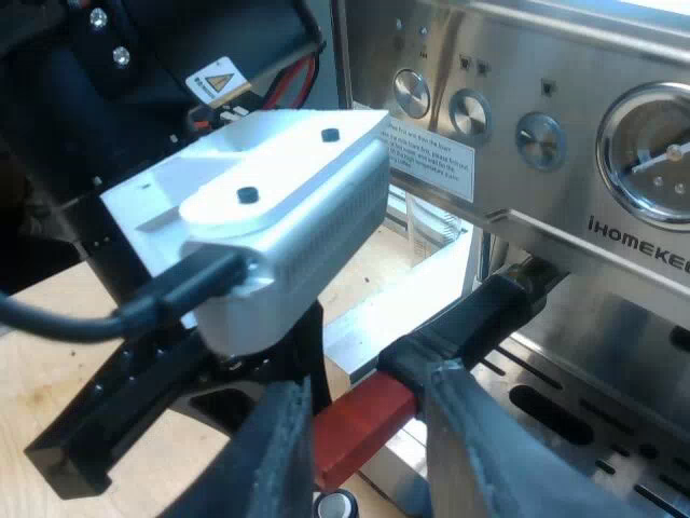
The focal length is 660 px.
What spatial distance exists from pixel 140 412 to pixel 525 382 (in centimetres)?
28.7

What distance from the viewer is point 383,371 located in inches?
10.21

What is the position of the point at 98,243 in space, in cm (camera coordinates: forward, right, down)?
(21.9, -8.5, -0.9)

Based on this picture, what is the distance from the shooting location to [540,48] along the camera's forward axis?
21.1 cm

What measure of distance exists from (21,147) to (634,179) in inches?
7.50

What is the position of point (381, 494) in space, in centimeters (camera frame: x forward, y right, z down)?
(43.2, 1.7, 14.6)

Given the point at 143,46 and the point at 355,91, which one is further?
the point at 355,91

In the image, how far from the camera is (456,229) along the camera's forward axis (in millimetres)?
550

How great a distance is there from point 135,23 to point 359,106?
0.118 m

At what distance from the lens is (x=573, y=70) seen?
0.678ft

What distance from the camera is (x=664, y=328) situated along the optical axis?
366mm

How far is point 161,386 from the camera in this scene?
20.4 centimetres

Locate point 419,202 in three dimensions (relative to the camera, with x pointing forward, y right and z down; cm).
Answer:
(52.5, 5.2, -5.5)

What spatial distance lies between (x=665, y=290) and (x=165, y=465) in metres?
0.358

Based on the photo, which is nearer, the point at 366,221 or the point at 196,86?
the point at 366,221

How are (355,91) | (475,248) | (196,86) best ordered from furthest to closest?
(475,248), (355,91), (196,86)

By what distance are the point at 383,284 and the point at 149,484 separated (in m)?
0.256

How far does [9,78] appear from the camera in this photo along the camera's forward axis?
192mm

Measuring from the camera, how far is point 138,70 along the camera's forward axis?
20.3cm

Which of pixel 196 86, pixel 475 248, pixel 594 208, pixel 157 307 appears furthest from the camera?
pixel 475 248

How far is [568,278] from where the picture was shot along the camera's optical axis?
401mm

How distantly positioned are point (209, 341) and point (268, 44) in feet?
0.330

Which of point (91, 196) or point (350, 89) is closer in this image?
point (91, 196)
